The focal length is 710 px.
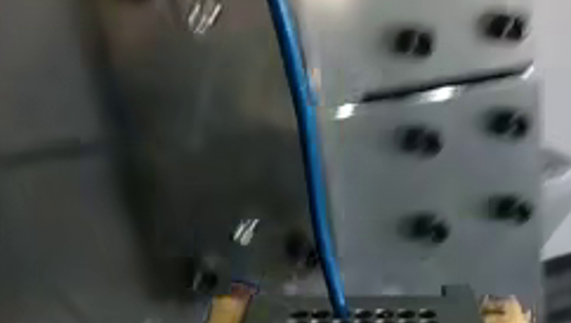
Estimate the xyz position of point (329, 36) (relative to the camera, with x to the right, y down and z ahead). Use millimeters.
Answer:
(12, -33, 192)

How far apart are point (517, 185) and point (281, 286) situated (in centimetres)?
8.1

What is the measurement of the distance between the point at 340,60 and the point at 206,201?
5.2 cm

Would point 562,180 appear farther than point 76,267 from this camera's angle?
Yes

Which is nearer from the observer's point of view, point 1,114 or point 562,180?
point 1,114

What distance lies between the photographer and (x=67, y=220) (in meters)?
0.19

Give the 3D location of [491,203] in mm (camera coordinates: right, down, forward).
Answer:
(64, 13, 217)

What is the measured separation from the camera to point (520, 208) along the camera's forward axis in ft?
0.72

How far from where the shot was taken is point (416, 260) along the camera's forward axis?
21.4 centimetres

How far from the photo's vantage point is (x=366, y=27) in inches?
7.64

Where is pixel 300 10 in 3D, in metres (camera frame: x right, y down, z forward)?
(0.004, -0.039, 0.188)

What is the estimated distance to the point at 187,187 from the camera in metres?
0.19

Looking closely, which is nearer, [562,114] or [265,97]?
[265,97]

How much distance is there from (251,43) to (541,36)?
0.318ft

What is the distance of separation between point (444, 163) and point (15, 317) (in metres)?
0.12

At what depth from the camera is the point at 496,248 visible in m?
0.22

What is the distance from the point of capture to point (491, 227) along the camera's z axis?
0.719 ft

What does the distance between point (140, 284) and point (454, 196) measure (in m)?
0.10

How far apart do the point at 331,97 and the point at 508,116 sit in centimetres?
5.7

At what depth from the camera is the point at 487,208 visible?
0.712ft

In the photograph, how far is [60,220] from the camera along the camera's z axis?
0.18m
